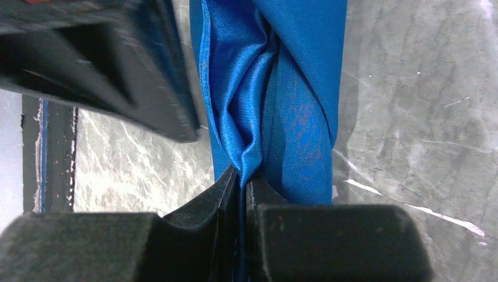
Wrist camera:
(1) How far to the left or right of where the gripper is pointing is the cloth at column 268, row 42? Use millimetres.
Solution: right 13
(2) What is the remaining forward travel for the fingers to reach the cloth? Use millimetres.
Solution: 33
